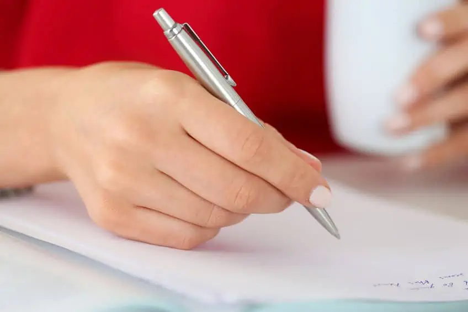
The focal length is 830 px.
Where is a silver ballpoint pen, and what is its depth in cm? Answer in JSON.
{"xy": [217, 82], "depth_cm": 36.8}
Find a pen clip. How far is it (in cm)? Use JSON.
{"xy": [208, 53], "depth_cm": 37.5}
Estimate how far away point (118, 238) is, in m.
0.38
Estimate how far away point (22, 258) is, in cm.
37.8
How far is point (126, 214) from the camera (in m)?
0.38
